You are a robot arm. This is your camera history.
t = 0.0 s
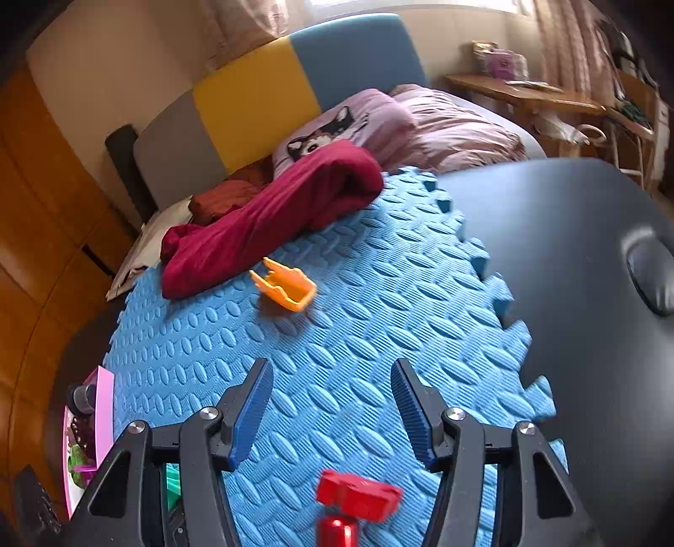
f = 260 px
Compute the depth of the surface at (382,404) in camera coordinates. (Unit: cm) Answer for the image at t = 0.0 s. 15.6 cm
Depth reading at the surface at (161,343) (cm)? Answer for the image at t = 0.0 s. 27.3 cm
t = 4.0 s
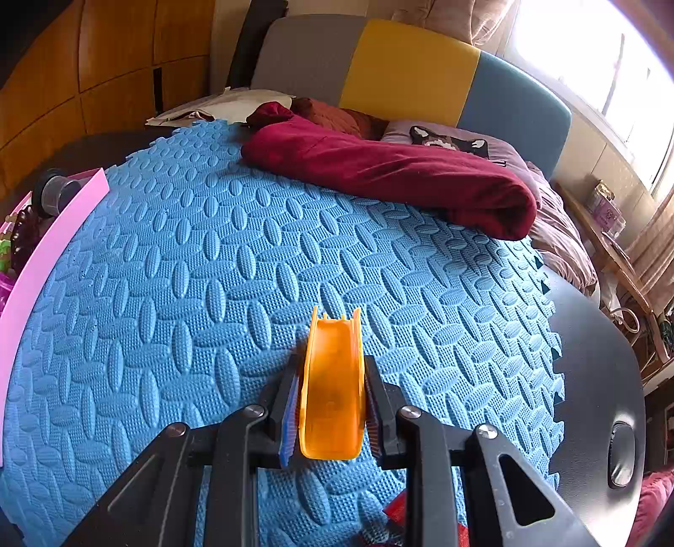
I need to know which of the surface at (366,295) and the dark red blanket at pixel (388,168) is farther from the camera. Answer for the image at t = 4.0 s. The dark red blanket at pixel (388,168)
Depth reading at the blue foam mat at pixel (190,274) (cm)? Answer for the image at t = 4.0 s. 15.1 cm
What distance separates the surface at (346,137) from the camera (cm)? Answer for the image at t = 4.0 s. 25.3 cm
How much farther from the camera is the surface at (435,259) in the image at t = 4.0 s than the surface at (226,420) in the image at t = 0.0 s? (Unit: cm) 12.9 cm
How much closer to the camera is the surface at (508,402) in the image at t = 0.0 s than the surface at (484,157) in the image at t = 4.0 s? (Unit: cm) 32.9 cm
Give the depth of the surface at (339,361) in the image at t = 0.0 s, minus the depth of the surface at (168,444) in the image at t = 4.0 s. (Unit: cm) 13.0 cm
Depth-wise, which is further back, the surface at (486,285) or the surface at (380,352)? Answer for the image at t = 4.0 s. The surface at (486,285)
